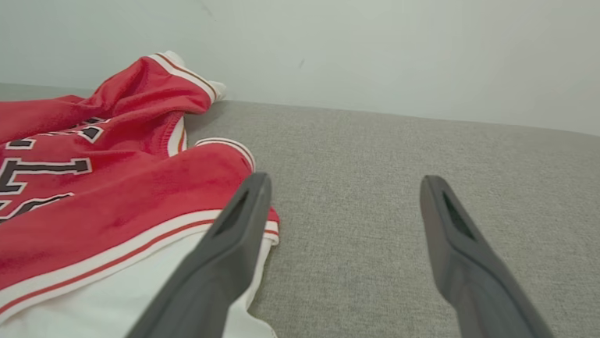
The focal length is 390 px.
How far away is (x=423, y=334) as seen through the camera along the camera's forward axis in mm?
210

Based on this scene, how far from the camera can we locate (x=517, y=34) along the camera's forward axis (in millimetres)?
558

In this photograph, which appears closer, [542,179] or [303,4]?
[542,179]

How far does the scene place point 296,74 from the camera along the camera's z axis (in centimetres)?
67.9

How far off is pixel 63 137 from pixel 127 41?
0.482 metres

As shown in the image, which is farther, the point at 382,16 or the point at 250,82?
the point at 250,82

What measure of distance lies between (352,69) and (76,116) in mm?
436

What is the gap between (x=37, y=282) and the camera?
22.1cm

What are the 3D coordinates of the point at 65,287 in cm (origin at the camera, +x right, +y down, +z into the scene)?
(-12.1, 6.1, 22.1)

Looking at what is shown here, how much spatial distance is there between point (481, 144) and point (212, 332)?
0.353 m

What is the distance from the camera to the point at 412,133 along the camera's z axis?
38.3 centimetres

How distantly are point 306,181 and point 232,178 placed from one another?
7.0 centimetres

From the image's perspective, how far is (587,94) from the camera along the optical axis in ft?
1.921

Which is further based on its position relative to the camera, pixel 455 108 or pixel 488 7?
pixel 455 108

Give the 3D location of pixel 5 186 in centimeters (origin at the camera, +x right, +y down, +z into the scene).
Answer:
(-20.2, 1.1, 28.8)

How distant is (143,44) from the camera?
0.705m

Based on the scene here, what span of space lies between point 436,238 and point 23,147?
308 millimetres

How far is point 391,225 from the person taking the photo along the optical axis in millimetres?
274

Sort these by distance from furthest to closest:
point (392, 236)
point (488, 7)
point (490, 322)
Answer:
1. point (488, 7)
2. point (392, 236)
3. point (490, 322)

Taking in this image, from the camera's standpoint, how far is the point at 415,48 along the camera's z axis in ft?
1.993

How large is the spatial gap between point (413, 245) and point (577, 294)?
10.4cm

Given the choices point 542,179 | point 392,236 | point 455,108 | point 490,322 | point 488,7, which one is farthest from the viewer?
point 455,108

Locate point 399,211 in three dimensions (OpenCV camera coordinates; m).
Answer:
(0.075, 0.031, 0.286)
